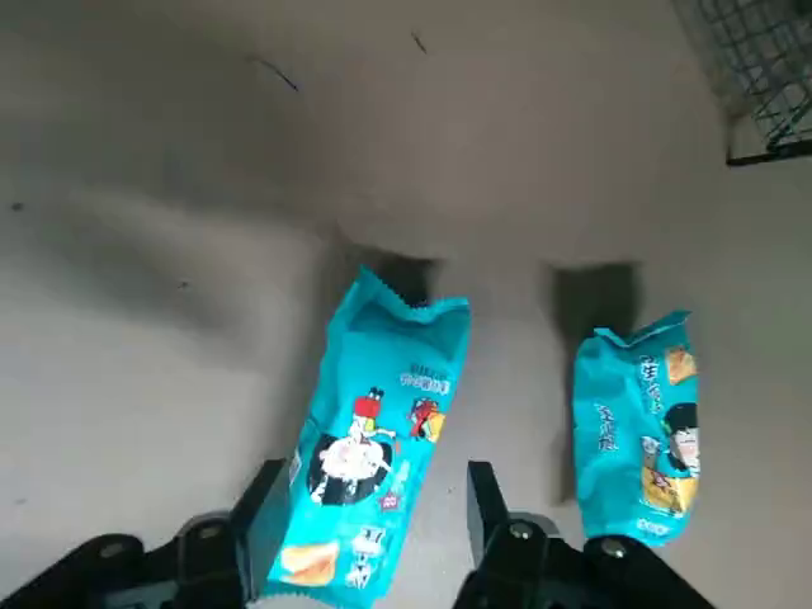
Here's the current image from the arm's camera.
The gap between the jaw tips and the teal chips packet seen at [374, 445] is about 0.5 in.
